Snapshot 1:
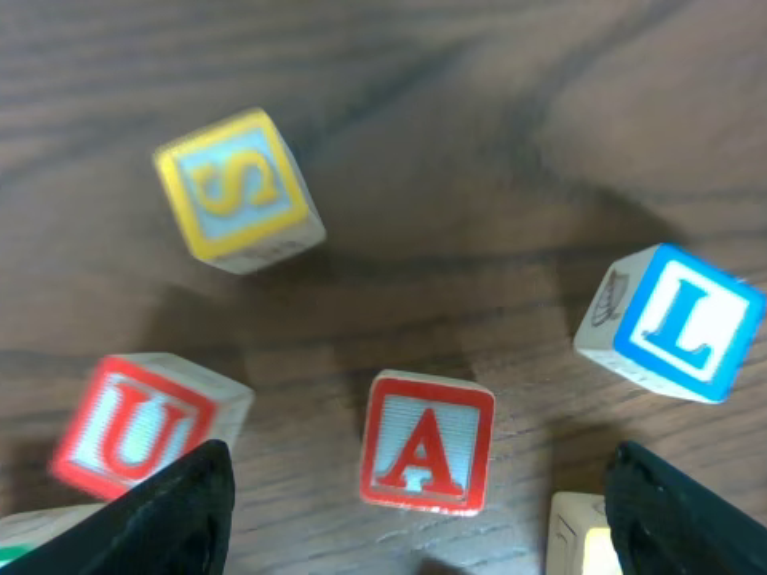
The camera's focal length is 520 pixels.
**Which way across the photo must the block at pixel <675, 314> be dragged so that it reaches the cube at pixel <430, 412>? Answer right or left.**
left

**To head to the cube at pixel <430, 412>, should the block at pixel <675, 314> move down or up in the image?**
down

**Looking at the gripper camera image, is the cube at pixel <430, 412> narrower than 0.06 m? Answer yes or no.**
yes

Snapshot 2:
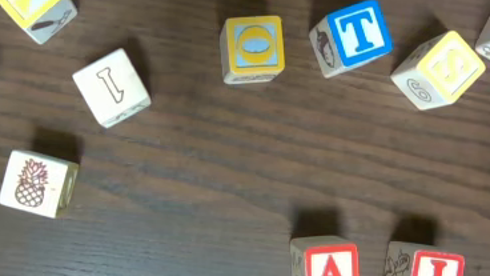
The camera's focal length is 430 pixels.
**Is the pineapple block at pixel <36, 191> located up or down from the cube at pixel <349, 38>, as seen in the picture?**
down

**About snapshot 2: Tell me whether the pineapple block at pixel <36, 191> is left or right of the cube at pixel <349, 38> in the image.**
left

